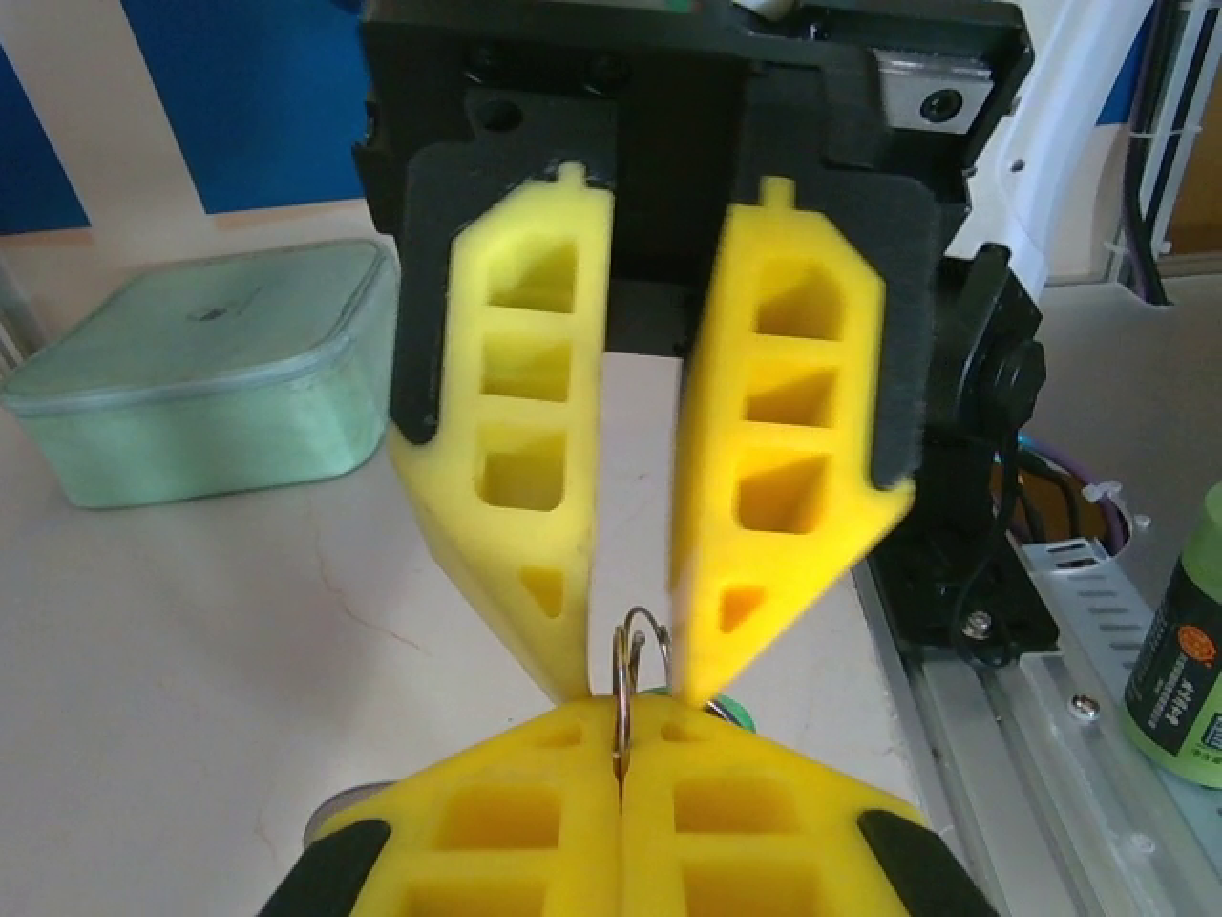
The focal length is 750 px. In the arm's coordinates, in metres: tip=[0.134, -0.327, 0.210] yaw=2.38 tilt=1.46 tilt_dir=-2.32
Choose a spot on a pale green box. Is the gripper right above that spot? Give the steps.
Pale green box: at (226, 373)
Where the gripper would land: (624, 737)
Offset right in the image ≈ -0.255 m
Offset up in the image ≈ 0.355 m
Image right, in the arm's axes = (cos(yaw), sin(yaw)) = (cos(2.38), sin(2.38)) = (-0.724, 0.690)
Image up, in the arm's axes = (-sin(yaw), cos(yaw)) = (-0.690, -0.724)
Move = offset right · image right + offset up · image up = -0.255 · (-0.724, 0.690) + 0.355 · (-0.690, -0.724) = (-0.060, -0.433) m
Target = tip + move = (0.134, -0.327) + (-0.060, -0.433) = (0.074, -0.760) m
Length of the move = √((-0.060)² + (-0.433)²) = 0.437 m
Lined up (within 0.02 m)? 0.437 ≥ 0.02, so no
